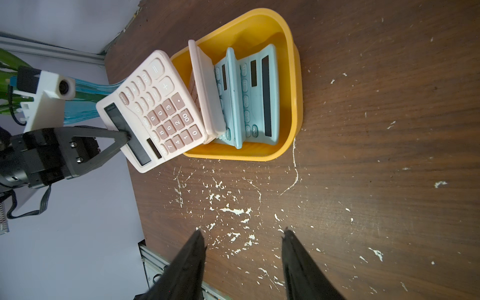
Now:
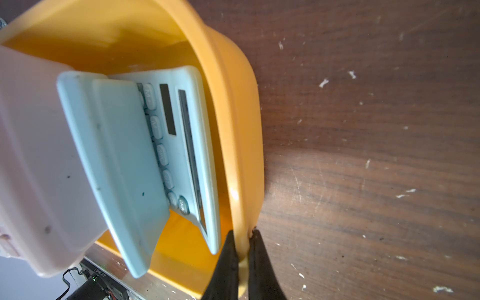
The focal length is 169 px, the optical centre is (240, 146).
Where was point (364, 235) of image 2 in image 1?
[378, 160]
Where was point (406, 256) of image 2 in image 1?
[408, 166]
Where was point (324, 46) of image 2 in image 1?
[329, 66]
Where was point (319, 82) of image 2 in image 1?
[330, 81]
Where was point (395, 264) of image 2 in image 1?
[404, 175]
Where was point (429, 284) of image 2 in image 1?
[430, 183]
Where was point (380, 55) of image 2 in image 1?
[355, 63]
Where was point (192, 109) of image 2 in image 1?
[274, 99]
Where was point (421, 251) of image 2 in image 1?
[415, 159]
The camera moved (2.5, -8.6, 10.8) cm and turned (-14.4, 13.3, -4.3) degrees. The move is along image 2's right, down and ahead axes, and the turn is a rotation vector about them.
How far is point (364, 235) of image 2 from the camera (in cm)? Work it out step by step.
Match in image 1: (378, 160)
Lens distortion: small, but non-square pixels can throw off triangulation
Estimated depth ≈ 11.8 cm
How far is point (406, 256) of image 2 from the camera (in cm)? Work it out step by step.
Match in image 1: (408, 166)
Lens distortion: small, but non-square pixels can throw off triangulation
Estimated depth ≈ 11.1 cm
